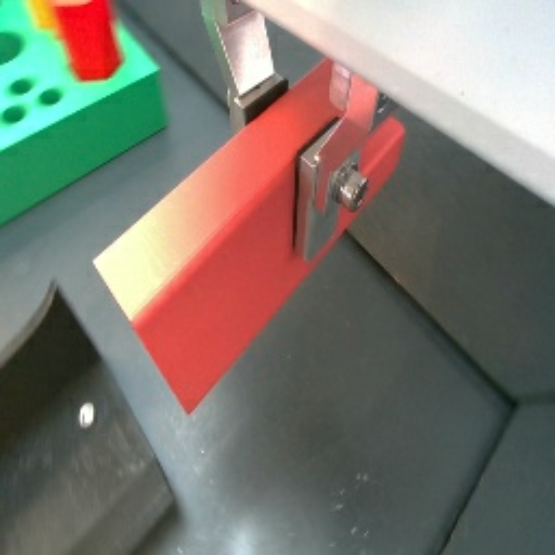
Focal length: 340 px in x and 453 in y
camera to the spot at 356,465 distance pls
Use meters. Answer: 0.225 meters
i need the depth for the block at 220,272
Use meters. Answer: 0.115 meters
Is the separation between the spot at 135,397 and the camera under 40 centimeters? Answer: Yes
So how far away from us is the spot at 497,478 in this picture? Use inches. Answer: 8.3 inches
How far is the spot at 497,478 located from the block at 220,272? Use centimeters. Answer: 20.9 centimeters
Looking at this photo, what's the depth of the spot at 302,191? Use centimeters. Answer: 12.6 centimeters
